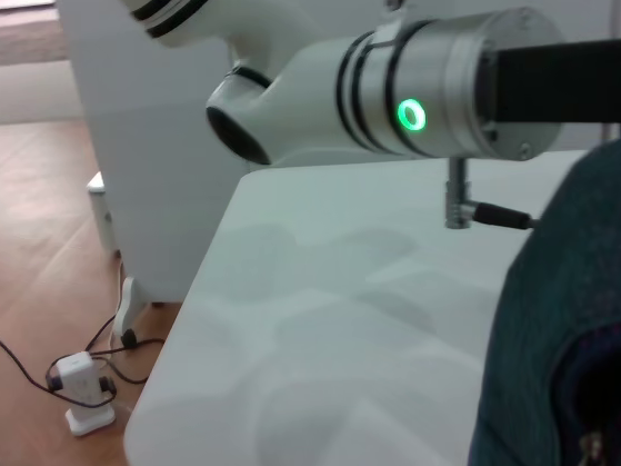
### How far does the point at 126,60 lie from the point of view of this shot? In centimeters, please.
139.8 centimeters

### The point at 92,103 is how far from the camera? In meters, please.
1.460 meters

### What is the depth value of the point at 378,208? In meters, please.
0.614 meters

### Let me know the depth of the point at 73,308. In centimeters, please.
183.0 centimeters

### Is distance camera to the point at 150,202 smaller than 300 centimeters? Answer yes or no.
yes

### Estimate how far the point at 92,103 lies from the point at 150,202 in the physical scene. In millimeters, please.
251 millimeters

